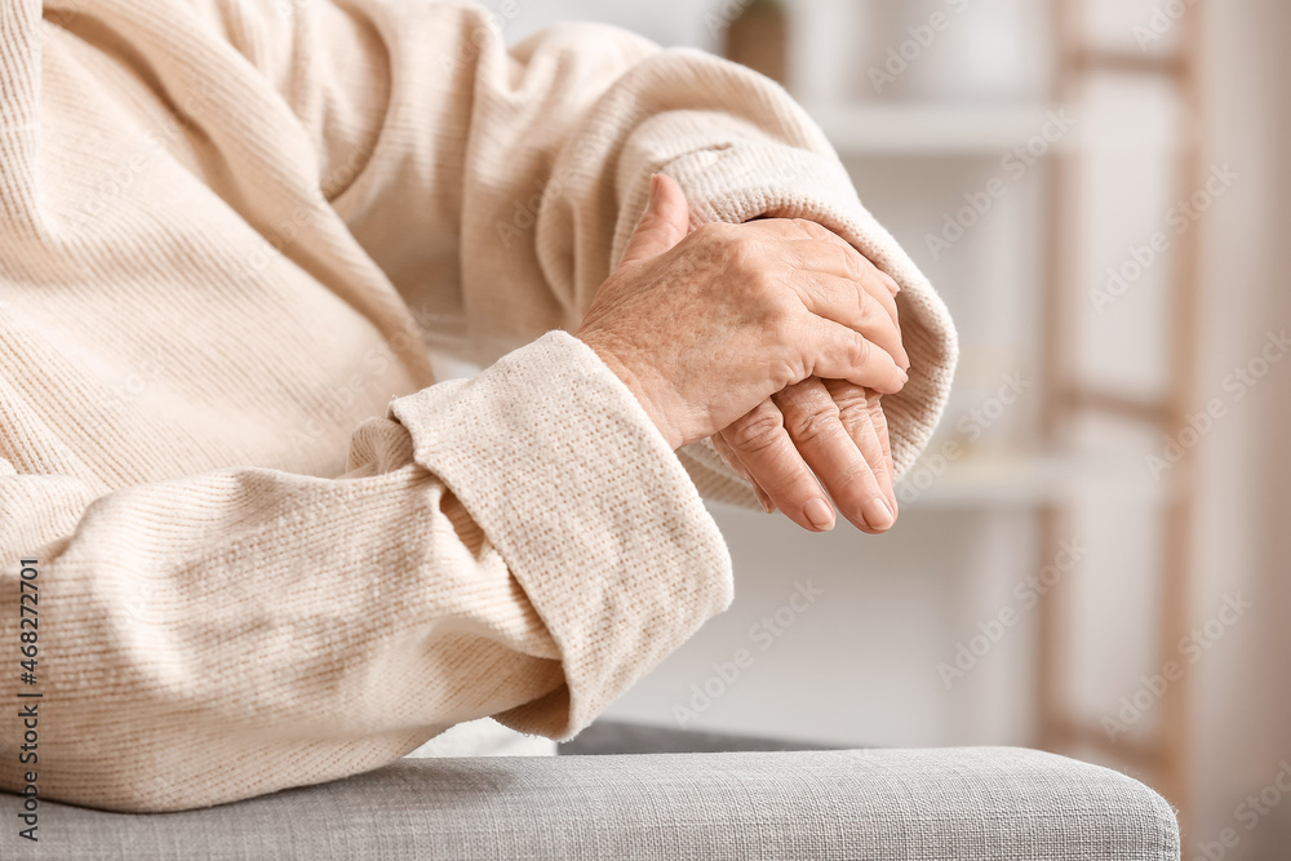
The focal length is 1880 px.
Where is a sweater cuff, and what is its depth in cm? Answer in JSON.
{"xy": [576, 516], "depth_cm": 71.5}
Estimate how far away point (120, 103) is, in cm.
95.4
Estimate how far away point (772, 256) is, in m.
0.815
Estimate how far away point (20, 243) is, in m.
0.864
